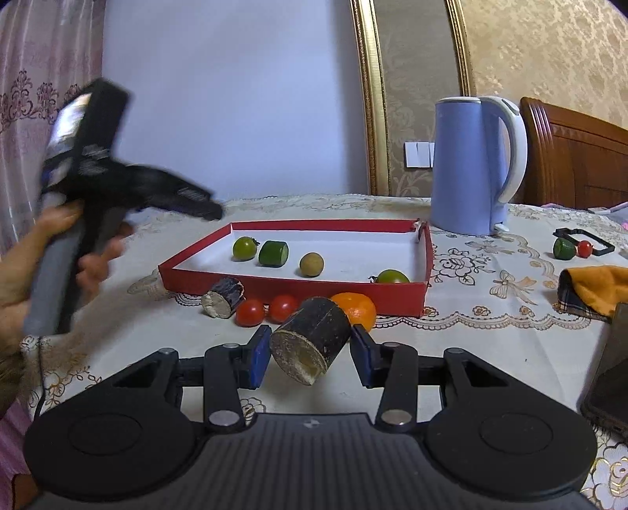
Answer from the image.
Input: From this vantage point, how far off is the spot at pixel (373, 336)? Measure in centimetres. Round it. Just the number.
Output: 24
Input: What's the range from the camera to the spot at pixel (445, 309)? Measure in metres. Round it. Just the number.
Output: 0.26
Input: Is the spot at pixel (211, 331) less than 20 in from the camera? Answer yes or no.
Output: yes
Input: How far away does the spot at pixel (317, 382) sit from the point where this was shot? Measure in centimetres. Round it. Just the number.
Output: 19
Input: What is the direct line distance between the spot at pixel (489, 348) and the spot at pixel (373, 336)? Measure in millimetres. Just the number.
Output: 100
